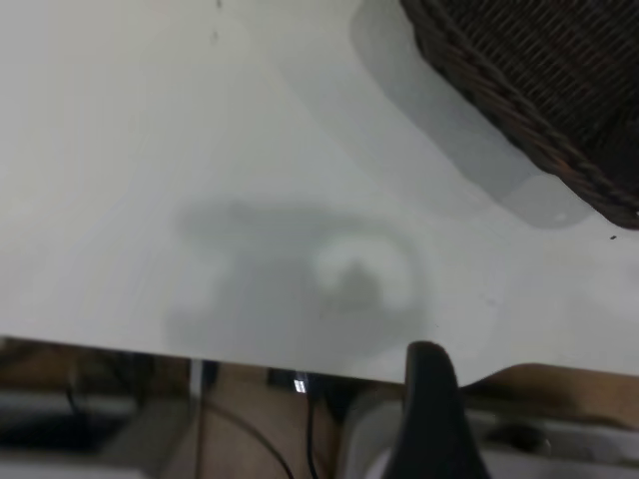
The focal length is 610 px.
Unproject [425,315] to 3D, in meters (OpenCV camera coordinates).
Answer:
(0.065, 0.046, 0.402)

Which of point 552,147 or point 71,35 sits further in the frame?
point 71,35

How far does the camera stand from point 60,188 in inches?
15.22

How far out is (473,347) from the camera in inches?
15.90

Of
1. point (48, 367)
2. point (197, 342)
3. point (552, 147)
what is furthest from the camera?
point (48, 367)

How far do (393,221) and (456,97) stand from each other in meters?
0.094

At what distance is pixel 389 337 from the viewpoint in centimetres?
39.9

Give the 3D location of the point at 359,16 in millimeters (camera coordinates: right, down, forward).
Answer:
(22, -154, 411)

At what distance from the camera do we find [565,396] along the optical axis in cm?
121.3

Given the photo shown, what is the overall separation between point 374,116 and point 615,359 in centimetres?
23.0

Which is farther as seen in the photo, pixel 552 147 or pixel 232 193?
pixel 232 193

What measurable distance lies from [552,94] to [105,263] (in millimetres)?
307

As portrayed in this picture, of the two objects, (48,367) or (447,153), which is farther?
(48,367)

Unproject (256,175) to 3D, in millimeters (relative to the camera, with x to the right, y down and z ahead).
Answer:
(-46, -47, 398)

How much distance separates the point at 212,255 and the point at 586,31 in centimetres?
28.6

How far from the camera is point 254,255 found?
394 mm

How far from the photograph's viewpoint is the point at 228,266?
0.392 metres

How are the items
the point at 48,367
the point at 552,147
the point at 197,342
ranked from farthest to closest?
1. the point at 48,367
2. the point at 197,342
3. the point at 552,147

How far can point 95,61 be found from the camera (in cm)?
39.5

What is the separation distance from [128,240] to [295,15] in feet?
0.603

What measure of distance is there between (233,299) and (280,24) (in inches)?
7.26

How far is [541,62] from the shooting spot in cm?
40.2

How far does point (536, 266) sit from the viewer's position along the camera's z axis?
16.19 inches
